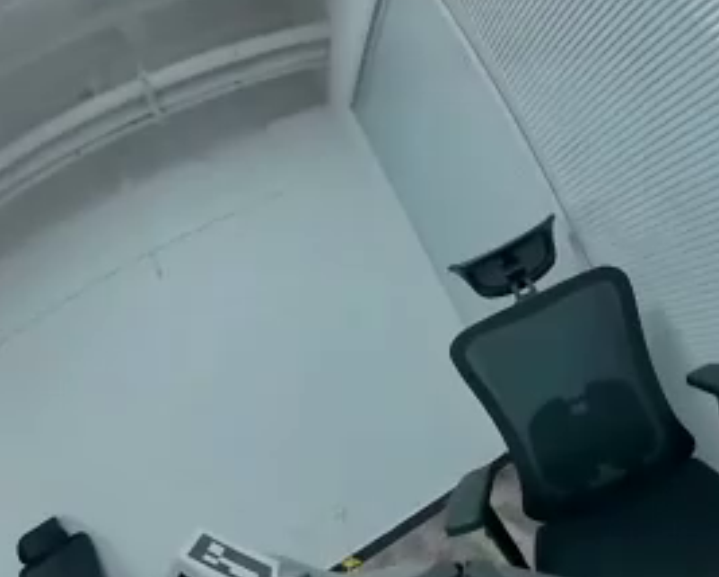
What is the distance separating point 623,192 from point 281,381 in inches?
76.28

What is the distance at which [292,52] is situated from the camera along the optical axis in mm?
2369

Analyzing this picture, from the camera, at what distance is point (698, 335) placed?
827 millimetres

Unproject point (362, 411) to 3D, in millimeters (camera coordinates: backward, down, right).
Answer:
(-2300, 698, -1)

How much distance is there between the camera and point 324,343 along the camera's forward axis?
2364 millimetres

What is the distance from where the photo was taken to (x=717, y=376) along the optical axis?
0.563 metres

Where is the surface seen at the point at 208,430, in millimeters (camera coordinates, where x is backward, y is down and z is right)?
(-2215, 751, -865)

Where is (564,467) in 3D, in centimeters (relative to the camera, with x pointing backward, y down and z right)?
(-88.1, 45.4, 51.2)

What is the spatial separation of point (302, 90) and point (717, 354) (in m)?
2.749

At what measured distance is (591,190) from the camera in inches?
40.98

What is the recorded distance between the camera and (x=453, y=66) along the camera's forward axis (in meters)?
1.419

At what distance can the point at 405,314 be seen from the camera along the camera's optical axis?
2435 millimetres

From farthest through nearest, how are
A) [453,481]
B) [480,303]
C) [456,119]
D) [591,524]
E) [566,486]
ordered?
1. [453,481]
2. [480,303]
3. [456,119]
4. [566,486]
5. [591,524]

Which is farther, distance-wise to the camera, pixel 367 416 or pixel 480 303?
pixel 367 416

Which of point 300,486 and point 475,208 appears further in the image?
point 300,486

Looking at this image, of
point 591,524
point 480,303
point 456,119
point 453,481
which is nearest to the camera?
point 591,524

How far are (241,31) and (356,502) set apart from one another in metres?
2.798

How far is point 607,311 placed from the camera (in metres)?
0.942

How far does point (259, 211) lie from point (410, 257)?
0.935 metres

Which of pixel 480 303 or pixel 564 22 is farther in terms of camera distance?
pixel 480 303

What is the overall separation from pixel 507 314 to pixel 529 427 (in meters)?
0.327

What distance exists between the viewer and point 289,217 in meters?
2.516

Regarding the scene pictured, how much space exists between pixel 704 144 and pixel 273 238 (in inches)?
85.69
